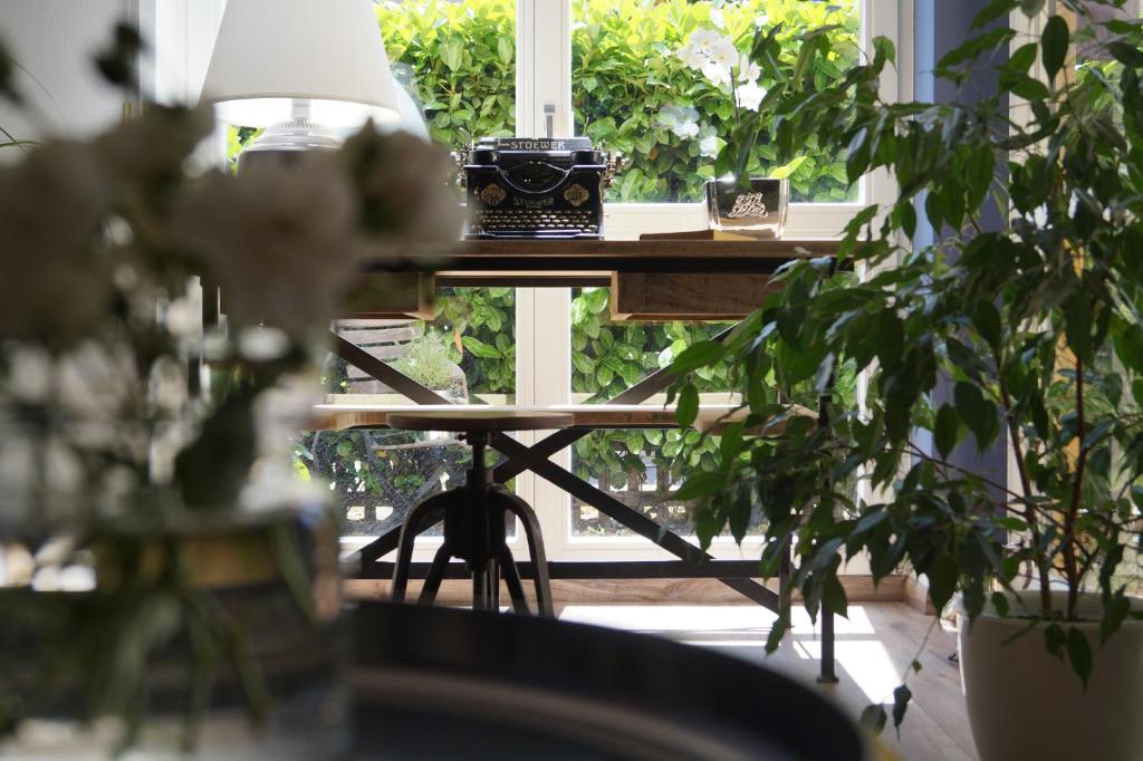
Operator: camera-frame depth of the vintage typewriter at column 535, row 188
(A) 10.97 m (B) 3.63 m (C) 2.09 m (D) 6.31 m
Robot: (B) 3.63 m
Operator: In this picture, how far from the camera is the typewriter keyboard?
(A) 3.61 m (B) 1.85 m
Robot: (A) 3.61 m
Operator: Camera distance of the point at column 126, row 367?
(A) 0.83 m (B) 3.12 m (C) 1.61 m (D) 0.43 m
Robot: (C) 1.61 m
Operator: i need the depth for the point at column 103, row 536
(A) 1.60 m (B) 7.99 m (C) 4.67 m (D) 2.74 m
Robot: (A) 1.60 m
